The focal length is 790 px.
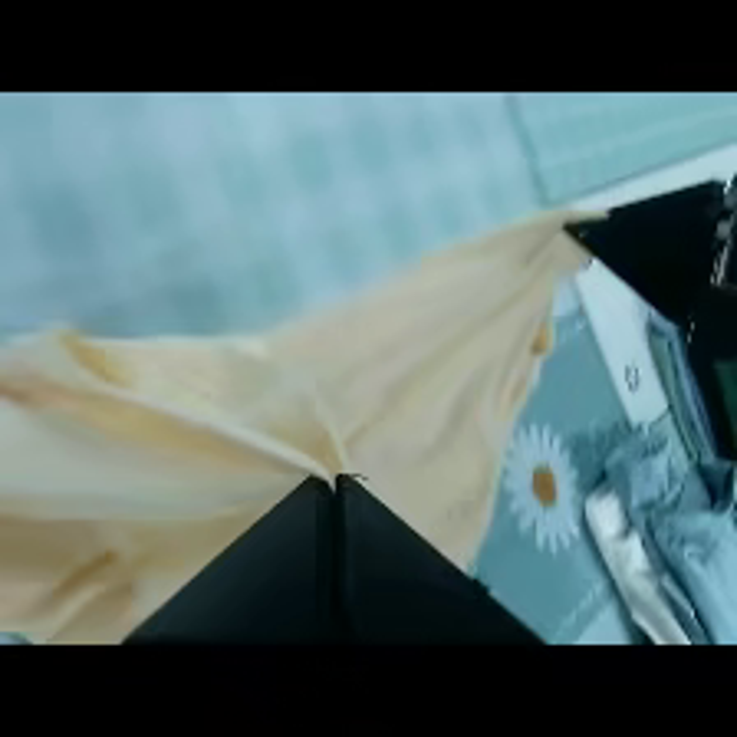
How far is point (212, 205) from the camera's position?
0.590 m

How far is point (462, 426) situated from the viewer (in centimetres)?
71.4

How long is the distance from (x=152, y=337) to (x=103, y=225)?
82 millimetres

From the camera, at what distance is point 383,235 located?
2.297 feet

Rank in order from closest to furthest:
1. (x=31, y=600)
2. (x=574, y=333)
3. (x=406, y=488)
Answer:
(x=31, y=600)
(x=406, y=488)
(x=574, y=333)

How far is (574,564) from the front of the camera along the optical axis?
2.517 feet

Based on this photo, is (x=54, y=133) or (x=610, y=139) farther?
(x=610, y=139)

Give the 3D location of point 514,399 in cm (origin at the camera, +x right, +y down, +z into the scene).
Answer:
(16.7, 1.8, 77.0)

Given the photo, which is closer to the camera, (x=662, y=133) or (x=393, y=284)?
(x=393, y=284)

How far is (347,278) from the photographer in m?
0.663

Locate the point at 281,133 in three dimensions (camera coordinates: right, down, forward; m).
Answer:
(-0.050, -0.201, 0.639)

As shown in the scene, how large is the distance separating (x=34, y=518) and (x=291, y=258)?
0.916 ft

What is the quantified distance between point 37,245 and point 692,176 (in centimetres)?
90.0

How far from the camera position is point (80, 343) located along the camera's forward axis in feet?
1.676

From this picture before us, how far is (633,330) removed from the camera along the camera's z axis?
92.4 centimetres

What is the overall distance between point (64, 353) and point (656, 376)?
0.697m

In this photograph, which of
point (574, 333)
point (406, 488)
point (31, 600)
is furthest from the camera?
point (574, 333)

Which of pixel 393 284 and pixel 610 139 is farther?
pixel 610 139

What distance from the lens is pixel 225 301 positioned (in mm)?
588

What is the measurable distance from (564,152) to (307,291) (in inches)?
16.77

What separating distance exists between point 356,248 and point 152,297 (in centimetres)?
19.9

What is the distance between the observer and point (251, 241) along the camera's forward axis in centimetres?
61.0

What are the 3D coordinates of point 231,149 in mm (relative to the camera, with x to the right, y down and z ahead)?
(-85, -178, 606)
